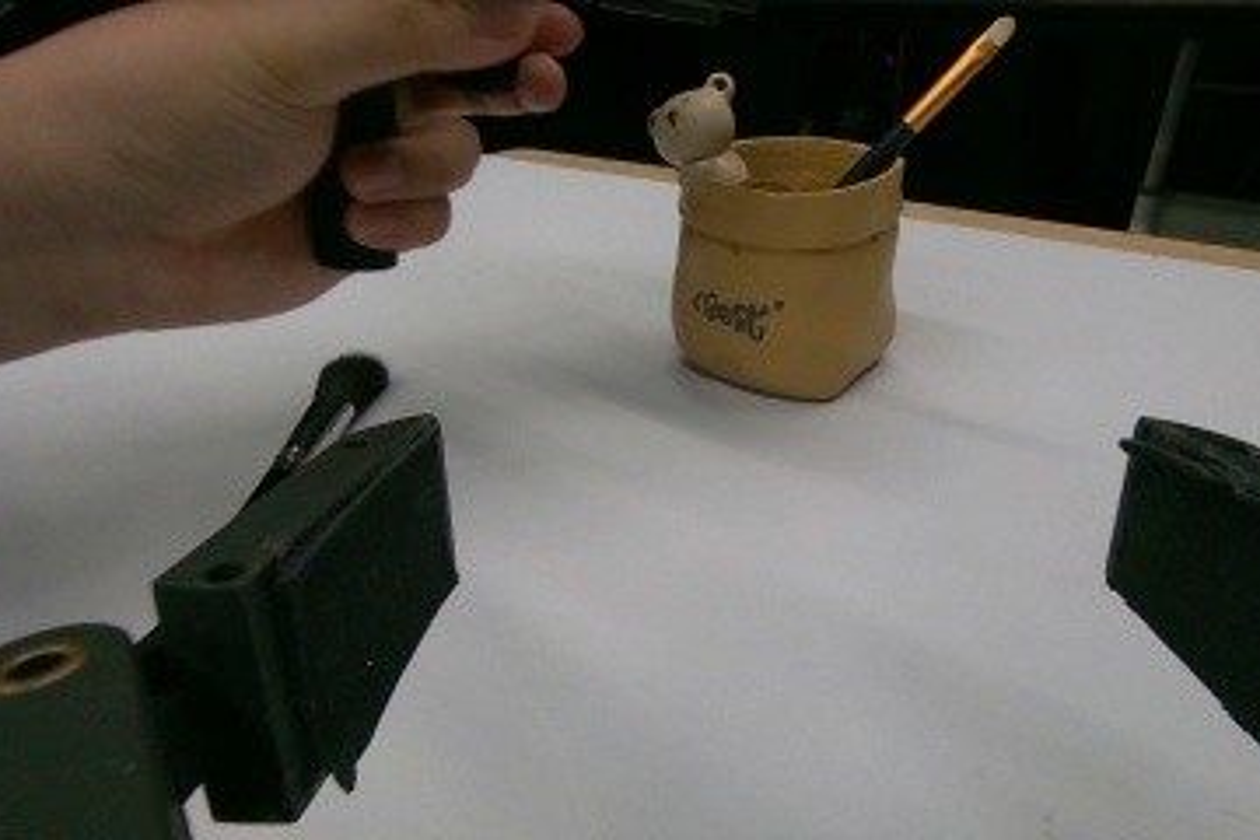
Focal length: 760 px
1. With the gripper opened to 1.4 in, will the tan bag-shaped ceramic pot fit between the fingers?
no
2. Estimate the camera's range to the makeup brush near (985, 47). Roughly is fine.
The makeup brush near (985, 47) has a depth from the camera of 10 in.
